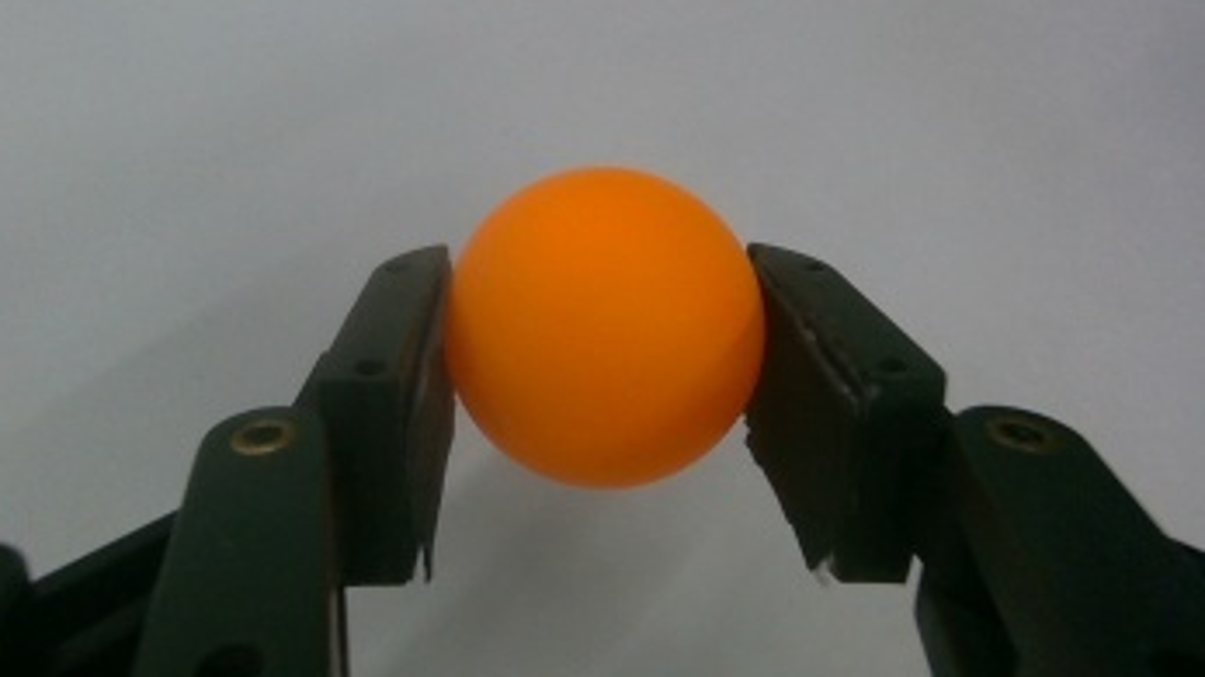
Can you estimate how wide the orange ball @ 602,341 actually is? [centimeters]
3.3
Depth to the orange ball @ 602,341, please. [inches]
2.7
